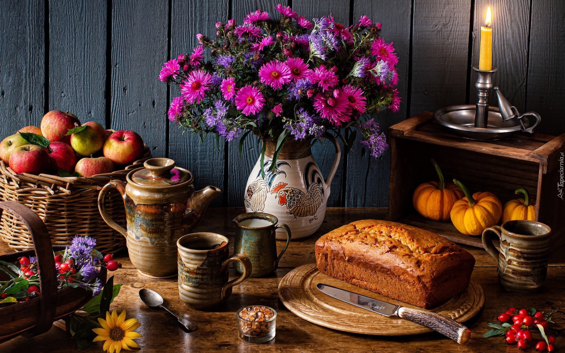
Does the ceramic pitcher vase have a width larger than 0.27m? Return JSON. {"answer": false}
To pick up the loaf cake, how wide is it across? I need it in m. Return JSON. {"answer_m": 0.11}
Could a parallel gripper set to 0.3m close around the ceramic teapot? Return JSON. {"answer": true}
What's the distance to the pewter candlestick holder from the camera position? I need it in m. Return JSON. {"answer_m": 1.45}
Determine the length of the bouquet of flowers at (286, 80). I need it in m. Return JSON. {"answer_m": 0.37}
